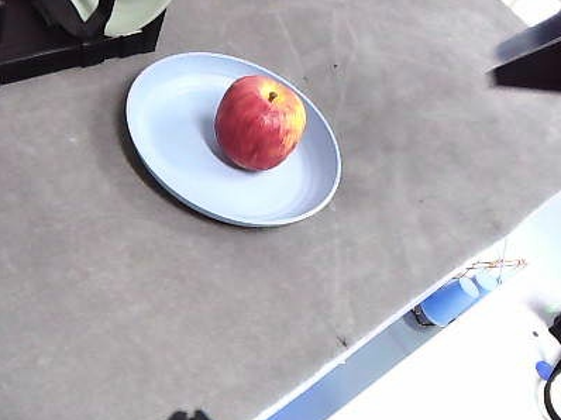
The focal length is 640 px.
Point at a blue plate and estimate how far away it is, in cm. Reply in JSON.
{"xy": [175, 93], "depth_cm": 58.1}
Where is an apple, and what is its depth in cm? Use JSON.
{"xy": [260, 117], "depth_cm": 51.9}
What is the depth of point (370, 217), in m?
0.579
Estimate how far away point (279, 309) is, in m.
0.500
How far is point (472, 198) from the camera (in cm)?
63.4
